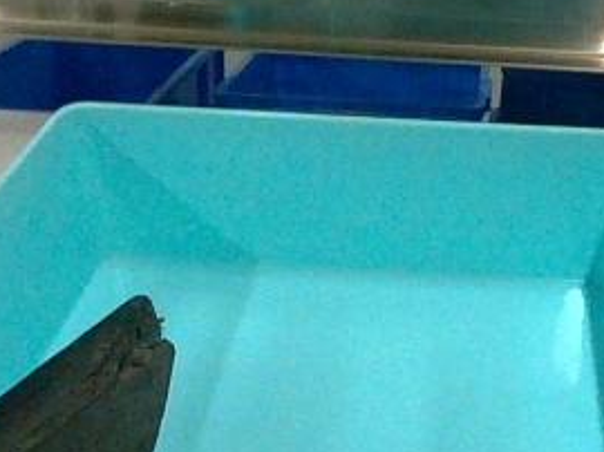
> The spot at 303,383 nearer to the lens than the spot at 117,345?
Nope.
> The spot at 461,432 nearer to the lens than the spot at 403,267?
Yep.
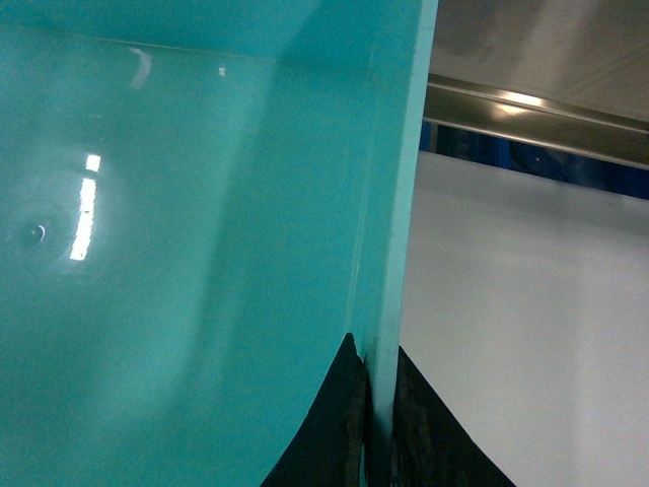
> The spot at 344,352 nearer to the lens than the spot at 629,295?
Yep.
> The spot at 454,393 nearer to the lens than the spot at 94,38?
Nope.
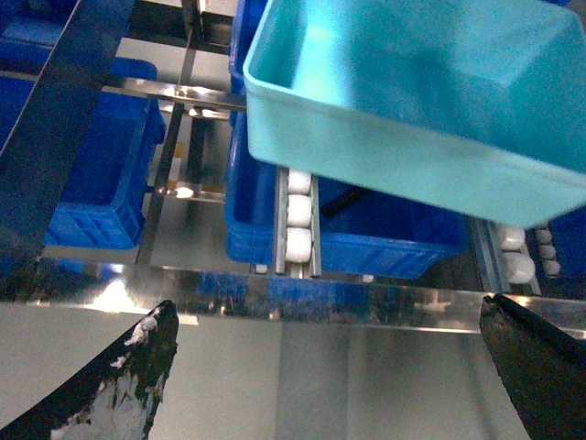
> The spot at 525,280 nearer to the lens than the spot at 341,136?
Nope.
